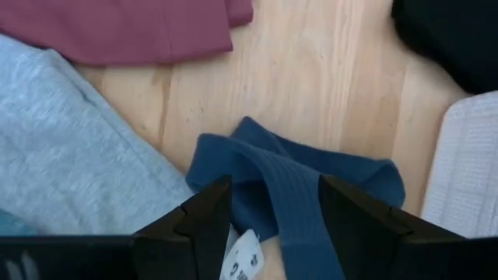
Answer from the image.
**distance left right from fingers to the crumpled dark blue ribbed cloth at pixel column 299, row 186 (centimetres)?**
2 centimetres to the right

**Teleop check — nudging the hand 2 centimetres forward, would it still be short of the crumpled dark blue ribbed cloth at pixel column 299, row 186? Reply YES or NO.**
YES

